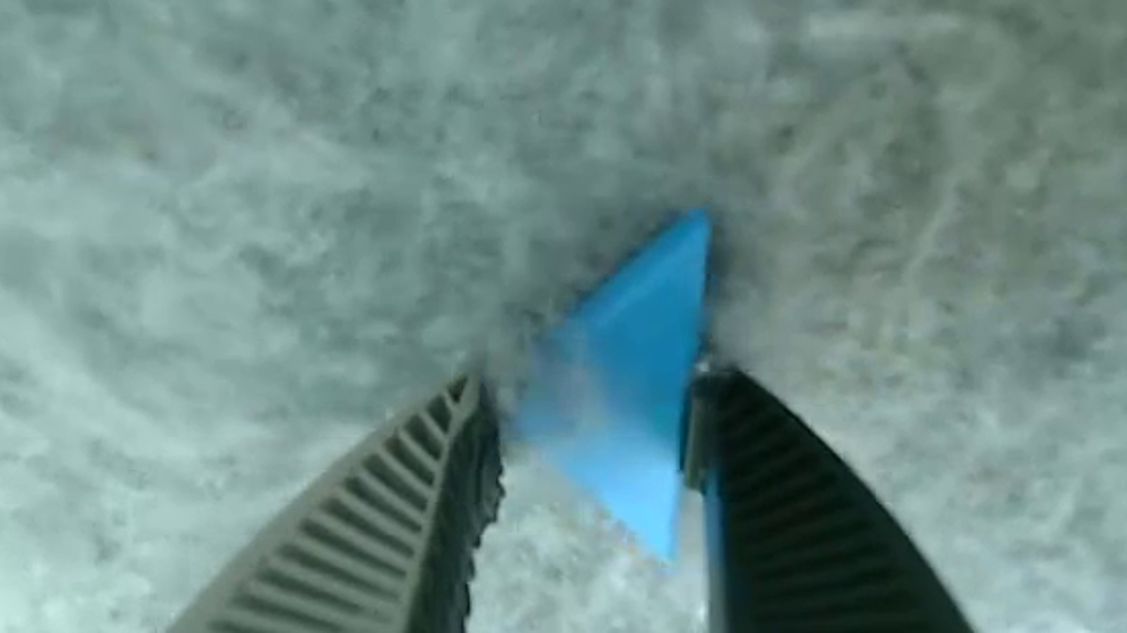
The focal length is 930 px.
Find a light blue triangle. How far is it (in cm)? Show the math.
Location: (625, 366)
Endpoints: (527, 363), (689, 386)
Apparent size = sqrt((689 - 527)^2 + (386 - 363)^2) = 164 px
True size ≈ 2.0 cm
Distance = focal length * true size / apparent size = 930 * 2.0 / 164 = 11.3 cm
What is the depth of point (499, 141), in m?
0.103
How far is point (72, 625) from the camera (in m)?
0.129
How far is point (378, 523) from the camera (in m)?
0.094
